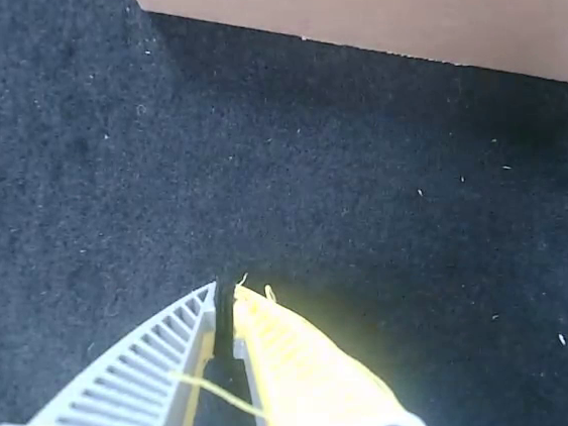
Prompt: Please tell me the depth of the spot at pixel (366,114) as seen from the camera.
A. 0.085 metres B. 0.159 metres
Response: B. 0.159 metres

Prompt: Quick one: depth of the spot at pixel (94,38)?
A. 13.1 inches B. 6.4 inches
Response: B. 6.4 inches

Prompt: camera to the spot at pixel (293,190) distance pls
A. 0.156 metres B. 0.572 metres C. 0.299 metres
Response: A. 0.156 metres

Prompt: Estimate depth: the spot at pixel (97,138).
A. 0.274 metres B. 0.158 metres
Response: B. 0.158 metres

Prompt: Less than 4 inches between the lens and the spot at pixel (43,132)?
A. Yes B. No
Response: B. No

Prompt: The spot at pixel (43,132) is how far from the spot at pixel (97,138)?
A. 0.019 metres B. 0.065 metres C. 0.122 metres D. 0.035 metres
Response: A. 0.019 metres

